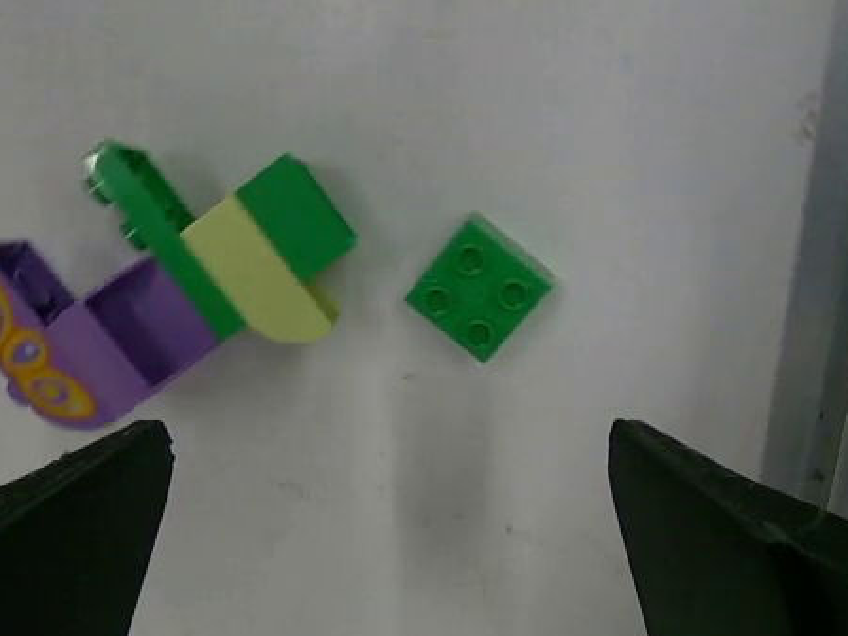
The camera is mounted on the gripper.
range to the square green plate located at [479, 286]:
21.6 cm
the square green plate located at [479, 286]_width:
3.2 cm
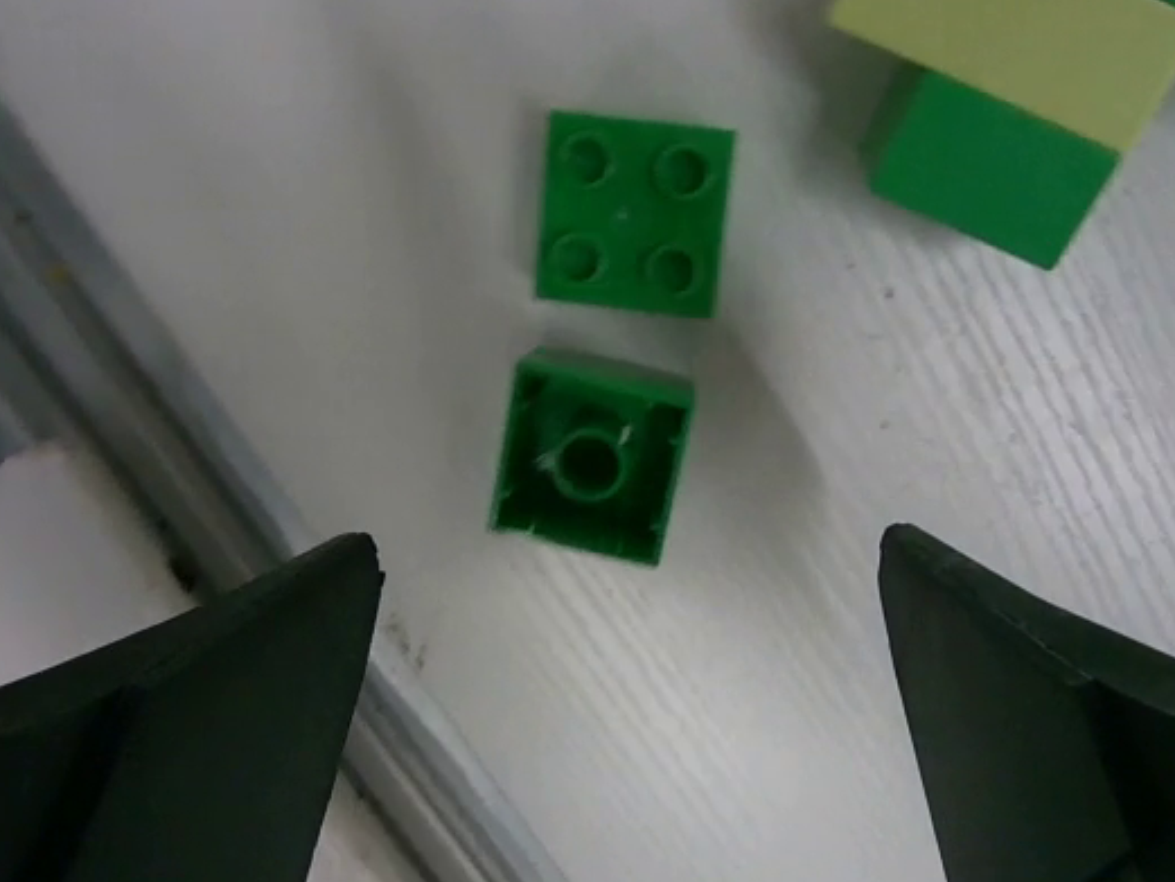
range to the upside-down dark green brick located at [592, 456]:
16.2 cm
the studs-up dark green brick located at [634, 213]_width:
3.1 cm
